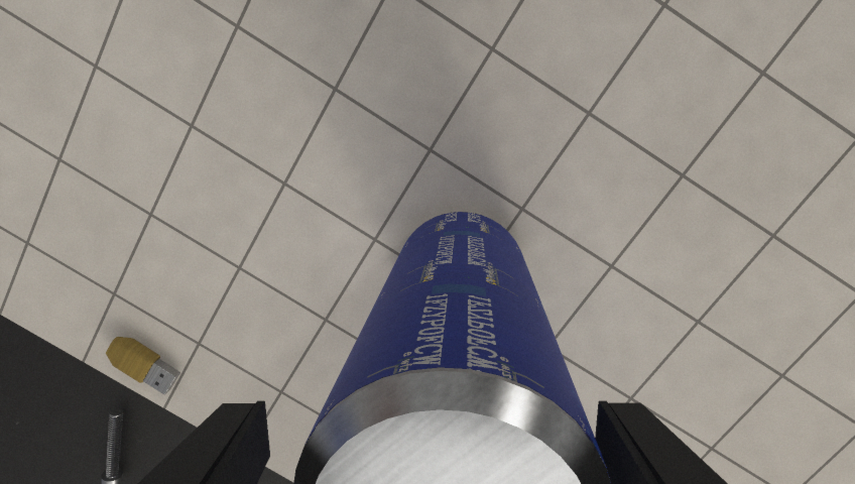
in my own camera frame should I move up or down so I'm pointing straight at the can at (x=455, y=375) Up in the wrist-cam view.
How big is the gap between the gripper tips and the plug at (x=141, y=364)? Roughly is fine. Estimated at 18cm.
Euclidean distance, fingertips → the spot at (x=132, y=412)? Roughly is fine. That's about 21cm.
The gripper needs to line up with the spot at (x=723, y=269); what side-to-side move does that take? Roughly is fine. Probably 12cm right.
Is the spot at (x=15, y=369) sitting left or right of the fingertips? left
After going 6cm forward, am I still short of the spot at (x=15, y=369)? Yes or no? yes
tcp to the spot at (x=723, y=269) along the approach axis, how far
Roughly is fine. Still 10cm.
